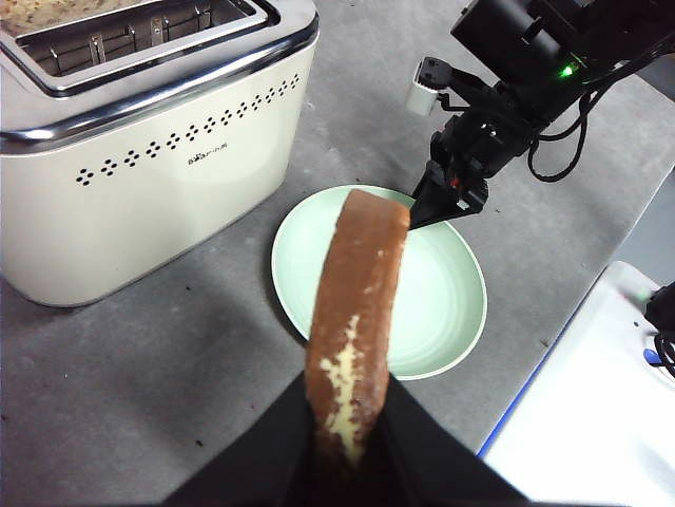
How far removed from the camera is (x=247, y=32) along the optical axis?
30.4 cm

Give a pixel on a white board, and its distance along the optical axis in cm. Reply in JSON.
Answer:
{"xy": [591, 423], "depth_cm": 42.9}

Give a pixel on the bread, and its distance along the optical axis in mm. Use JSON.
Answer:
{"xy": [360, 284], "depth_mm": 89}

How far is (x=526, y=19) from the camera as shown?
32.9cm

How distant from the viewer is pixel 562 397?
1.430 ft

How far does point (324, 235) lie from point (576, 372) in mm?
273

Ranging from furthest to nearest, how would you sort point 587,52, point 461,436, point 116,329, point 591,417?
point 591,417 → point 461,436 → point 116,329 → point 587,52

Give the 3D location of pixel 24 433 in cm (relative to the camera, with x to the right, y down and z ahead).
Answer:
(-20.8, 11.6, 31.0)

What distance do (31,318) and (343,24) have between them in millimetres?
557

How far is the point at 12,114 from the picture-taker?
22.2cm

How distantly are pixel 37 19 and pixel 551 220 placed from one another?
52.6 cm

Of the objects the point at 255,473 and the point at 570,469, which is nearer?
the point at 255,473

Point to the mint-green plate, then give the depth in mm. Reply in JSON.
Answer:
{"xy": [444, 284], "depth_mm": 471}

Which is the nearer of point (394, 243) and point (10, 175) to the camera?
point (394, 243)

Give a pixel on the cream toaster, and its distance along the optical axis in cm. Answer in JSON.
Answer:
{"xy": [148, 160], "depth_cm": 28.0}

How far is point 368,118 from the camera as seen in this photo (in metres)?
0.590

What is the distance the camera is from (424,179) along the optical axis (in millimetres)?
476

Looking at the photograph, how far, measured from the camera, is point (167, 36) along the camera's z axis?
325 millimetres

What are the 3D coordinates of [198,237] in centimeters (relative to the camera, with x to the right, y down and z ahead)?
(-12.2, -1.4, 39.9)

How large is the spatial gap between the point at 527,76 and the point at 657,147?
519mm

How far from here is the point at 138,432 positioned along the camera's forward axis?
329mm
